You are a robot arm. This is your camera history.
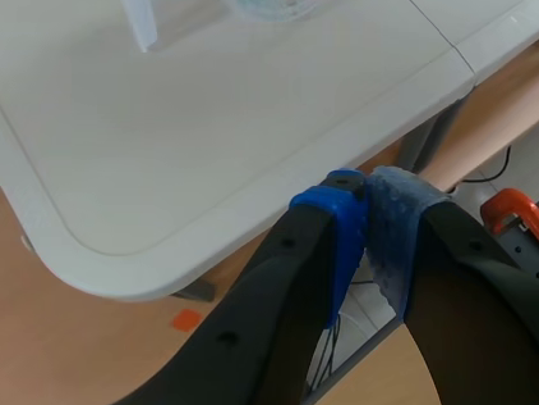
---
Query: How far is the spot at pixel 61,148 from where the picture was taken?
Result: Estimated at 31.5 cm.
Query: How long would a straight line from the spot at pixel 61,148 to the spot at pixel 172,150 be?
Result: Looks like 6.8 cm.
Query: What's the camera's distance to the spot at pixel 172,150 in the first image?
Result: Somewhere near 30.9 cm.
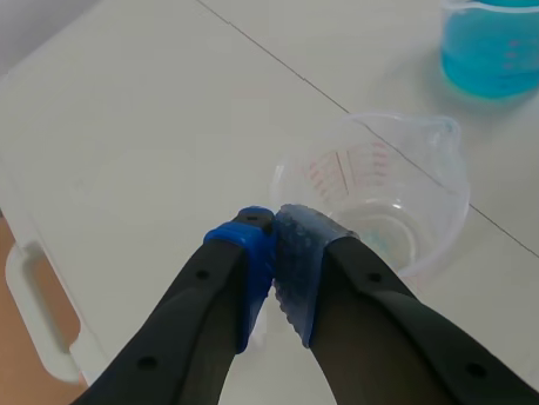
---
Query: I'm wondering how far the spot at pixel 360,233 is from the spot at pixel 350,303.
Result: Roughly 23.2 cm.
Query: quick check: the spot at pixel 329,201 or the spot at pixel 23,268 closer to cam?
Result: That's the spot at pixel 329,201.
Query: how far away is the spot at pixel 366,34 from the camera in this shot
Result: 39.9 cm from the camera.
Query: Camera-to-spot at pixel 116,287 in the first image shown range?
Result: 29.1 cm or so.
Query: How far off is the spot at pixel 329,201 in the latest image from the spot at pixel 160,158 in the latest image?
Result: 16.0 cm
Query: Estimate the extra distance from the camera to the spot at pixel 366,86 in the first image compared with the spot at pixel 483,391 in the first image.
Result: The spot at pixel 366,86 in the first image is 22.8 cm farther back.
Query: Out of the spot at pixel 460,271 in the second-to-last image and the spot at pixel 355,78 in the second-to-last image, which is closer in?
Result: Closer: the spot at pixel 460,271 in the second-to-last image
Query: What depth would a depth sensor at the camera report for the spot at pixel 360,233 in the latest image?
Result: Around 31.7 cm.
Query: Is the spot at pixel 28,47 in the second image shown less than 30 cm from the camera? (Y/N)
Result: N
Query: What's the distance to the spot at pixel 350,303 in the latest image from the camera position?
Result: Maybe 8.9 cm.
